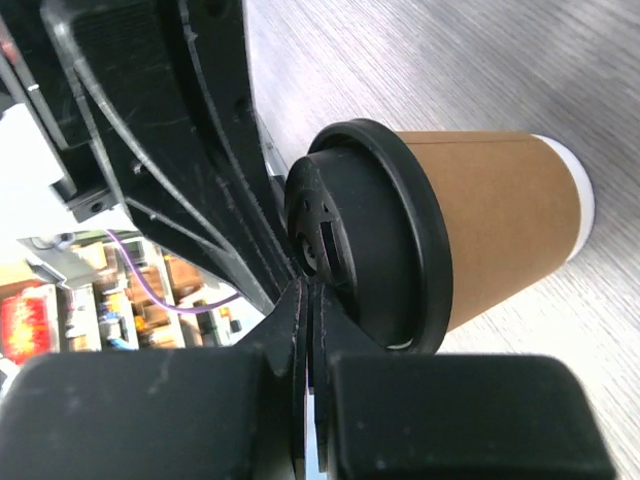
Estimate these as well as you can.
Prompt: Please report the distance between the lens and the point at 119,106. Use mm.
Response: That's 106 millimeters.

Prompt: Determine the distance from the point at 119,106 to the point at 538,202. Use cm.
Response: 13.3 centimeters

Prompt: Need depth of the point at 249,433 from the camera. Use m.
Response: The point at 249,433 sits about 0.035 meters away.

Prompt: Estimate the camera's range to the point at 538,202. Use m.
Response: Around 0.137 meters.

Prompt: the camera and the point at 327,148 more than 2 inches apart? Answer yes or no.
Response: yes

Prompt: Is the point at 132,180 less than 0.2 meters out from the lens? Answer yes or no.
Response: yes

